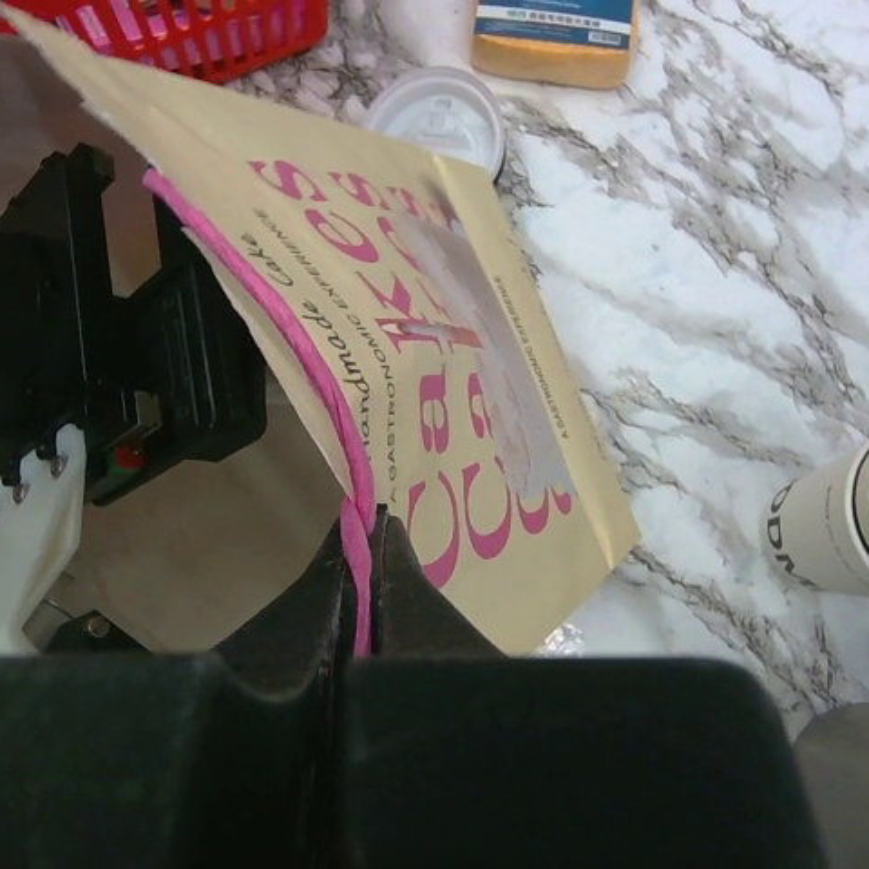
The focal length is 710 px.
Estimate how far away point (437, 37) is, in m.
0.495
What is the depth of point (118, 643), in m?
0.186
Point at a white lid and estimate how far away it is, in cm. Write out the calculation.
Location: (439, 107)
Opposite edges: (387, 89), (504, 132)
Size in pixels = √((504 − 387)² + (132 − 89)²) = 125 px
Physical size ≈ 8.0 cm
Distance from the camera = focal length × physical size / size in pixels = 710 × 8.0 / 125 = 45.4 cm
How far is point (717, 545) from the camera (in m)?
0.418
